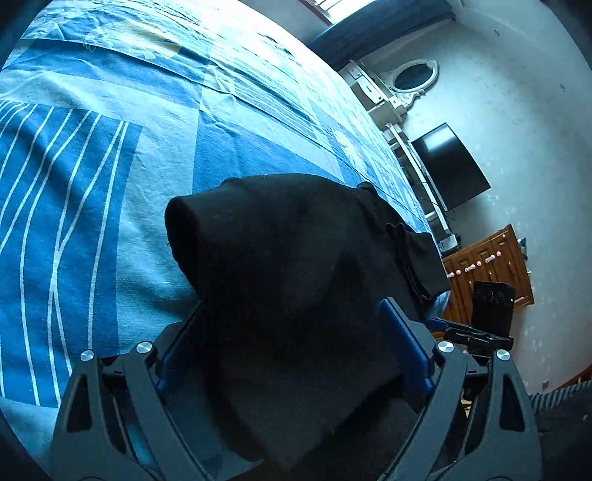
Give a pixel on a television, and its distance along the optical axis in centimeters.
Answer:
[451, 167], 169.3 centimeters

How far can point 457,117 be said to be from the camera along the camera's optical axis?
1.79m

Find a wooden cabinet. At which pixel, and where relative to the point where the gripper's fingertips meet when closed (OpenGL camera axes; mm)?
[485,266], offset (1431, -173, -1145)

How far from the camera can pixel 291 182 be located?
0.14 meters

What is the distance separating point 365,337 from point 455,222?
88.00 inches

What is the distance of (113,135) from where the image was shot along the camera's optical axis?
0.09 meters

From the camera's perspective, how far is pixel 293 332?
0.362ft

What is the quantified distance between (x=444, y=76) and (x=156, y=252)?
3.34m

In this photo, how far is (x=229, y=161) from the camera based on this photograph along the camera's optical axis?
15.8 centimetres

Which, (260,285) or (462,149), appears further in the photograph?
(462,149)

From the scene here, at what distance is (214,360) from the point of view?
0.09 meters

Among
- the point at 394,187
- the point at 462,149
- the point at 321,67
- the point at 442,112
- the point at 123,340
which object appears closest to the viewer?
the point at 123,340

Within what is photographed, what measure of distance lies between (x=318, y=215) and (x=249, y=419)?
0.421ft

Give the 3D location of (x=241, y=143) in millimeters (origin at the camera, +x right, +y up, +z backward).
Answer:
(-46, 81, -177)

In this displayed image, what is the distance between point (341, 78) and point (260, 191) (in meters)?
1.70

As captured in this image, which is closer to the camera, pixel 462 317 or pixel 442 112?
pixel 462 317

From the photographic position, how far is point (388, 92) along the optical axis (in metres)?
2.29

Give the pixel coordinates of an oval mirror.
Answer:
[411,78]

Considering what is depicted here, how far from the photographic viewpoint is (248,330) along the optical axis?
9.6cm

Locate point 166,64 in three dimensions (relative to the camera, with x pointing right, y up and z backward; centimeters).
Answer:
(-12.8, 17.3, -14.7)
